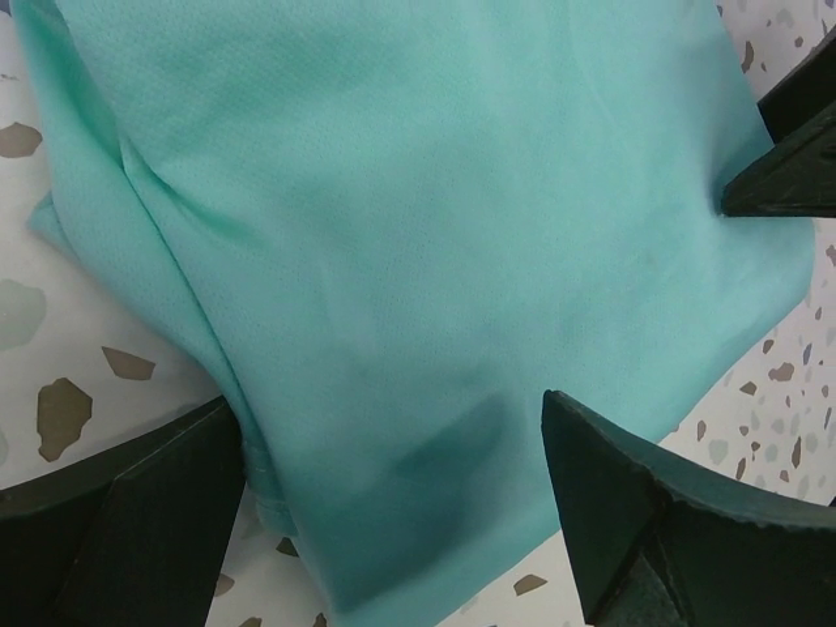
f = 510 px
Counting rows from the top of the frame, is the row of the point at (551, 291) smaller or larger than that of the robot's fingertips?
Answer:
Smaller
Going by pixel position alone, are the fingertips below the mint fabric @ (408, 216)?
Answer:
Yes
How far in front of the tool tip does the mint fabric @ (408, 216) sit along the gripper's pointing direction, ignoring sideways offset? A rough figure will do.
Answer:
Approx. 4 centimeters
